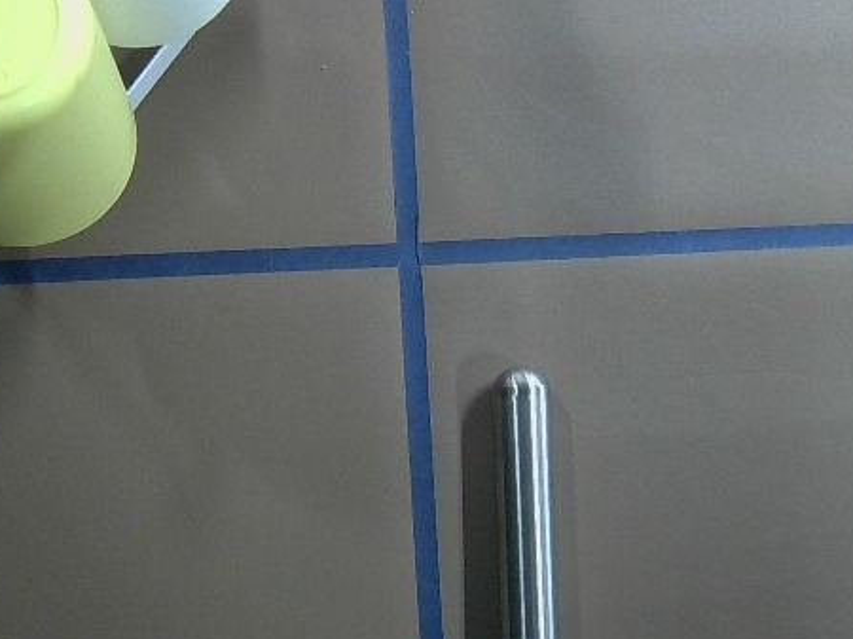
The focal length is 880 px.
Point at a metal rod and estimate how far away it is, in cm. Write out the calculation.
Pixel: (526, 497)
Endpoints: (506, 585), (555, 584)
Span in the image = √((555 - 506)² + (585 - 584)²) = 49 px
Physical span ≈ 2.0 cm
Distance = focal length × physical span / span in the image = 880 × 2.0 / 49 = 35.9 cm
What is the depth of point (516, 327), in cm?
37.1
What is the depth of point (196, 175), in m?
0.359
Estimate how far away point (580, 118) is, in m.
0.372
